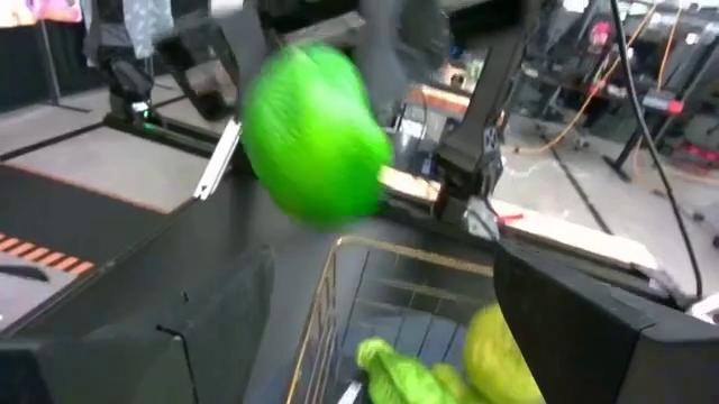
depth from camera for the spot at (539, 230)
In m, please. 0.63
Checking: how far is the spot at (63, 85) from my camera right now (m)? 2.47
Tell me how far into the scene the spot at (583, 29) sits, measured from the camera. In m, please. 3.38
